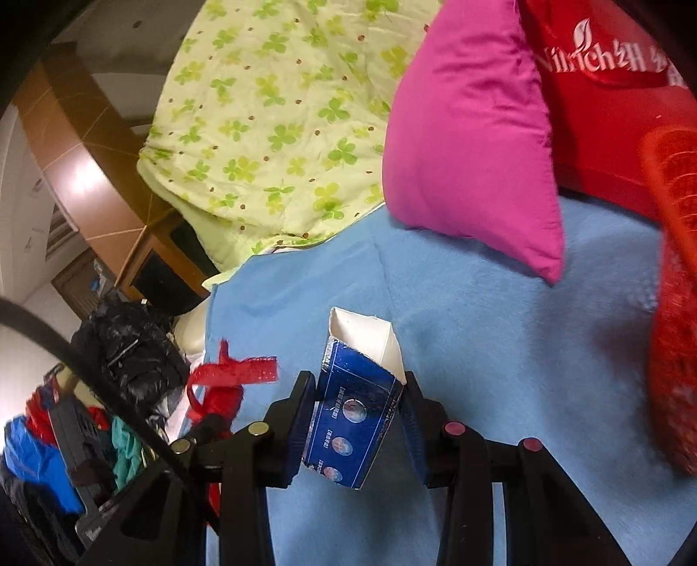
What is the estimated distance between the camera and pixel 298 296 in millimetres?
533

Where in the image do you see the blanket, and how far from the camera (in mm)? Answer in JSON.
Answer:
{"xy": [501, 356], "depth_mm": 197}

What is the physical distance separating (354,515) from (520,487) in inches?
6.99

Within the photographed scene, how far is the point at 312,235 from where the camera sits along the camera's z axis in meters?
0.793

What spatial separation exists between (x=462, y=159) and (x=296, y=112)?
0.786 m

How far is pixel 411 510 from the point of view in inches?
5.96

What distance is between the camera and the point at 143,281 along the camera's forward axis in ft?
2.988

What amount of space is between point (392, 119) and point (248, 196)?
2.052 feet

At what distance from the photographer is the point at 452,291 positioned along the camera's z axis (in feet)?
0.901

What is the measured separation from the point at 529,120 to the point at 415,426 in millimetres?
259

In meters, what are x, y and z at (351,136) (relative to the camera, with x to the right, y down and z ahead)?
(-0.003, -0.547, 0.731)

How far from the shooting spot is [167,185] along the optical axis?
0.782 metres

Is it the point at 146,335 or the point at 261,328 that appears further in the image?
the point at 146,335

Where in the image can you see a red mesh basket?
(673, 314)

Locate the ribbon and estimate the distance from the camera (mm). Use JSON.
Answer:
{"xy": [231, 374], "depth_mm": 198}

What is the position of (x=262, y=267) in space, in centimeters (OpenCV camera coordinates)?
(-23.0, -10.1, 65.2)

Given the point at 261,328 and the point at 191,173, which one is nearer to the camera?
the point at 261,328

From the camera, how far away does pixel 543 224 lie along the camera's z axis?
0.622 feet

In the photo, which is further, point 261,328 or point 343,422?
point 261,328

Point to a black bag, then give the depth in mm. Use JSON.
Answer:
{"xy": [126, 344], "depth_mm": 668}

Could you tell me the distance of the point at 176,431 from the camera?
48.8 cm
